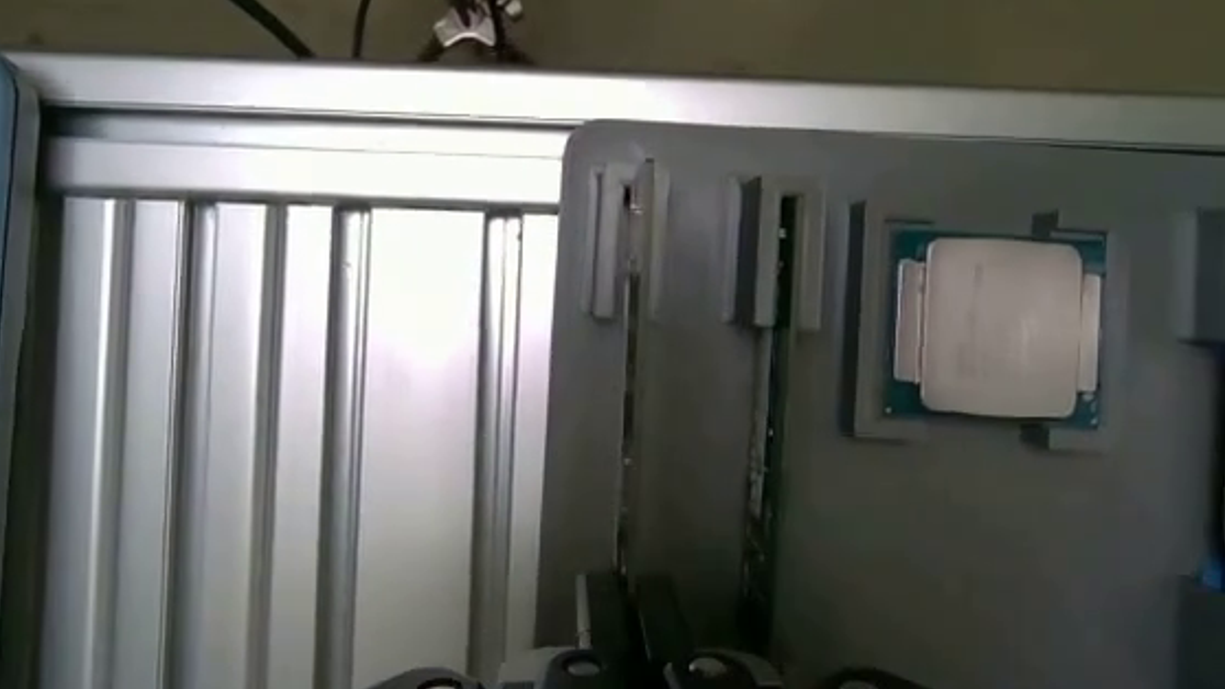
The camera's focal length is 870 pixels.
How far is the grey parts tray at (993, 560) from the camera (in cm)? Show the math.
Physical size: about 16.9 cm
Opposite edges: (549, 430), (1220, 468)
Size in pixels = sqrt((1220 - 549)^2 + (468 - 430)^2) = 672 px
Depth = focal length * physical size / size in pixels = 870 * 16.9 / 672 = 21.9 cm
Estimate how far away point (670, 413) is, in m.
0.21
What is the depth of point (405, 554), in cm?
22.5
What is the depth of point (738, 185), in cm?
21.7
